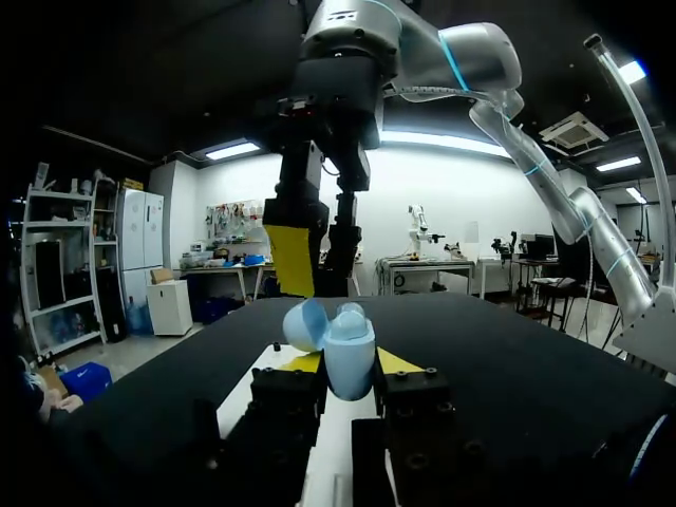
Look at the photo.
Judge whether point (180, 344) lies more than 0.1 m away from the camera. Yes.
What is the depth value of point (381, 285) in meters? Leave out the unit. 2.70
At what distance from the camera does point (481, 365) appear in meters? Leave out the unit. 0.24
